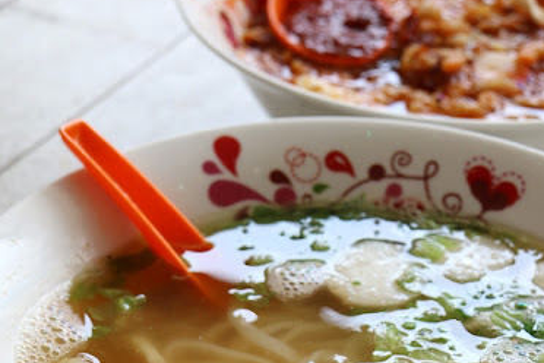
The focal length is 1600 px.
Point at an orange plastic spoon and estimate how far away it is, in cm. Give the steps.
Location: (145, 207)
Edges: (69, 123), (227, 303)
Apparent size = √((227 − 69)² + (303 − 123)²) = 240 px
True size ≈ 7.3 cm
Distance = focal length × true size ÷ apparent size = 1600 × 7.3 ÷ 240 = 48.7 cm
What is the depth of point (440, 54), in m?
0.60
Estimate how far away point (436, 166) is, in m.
0.50
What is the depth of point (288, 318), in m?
0.48
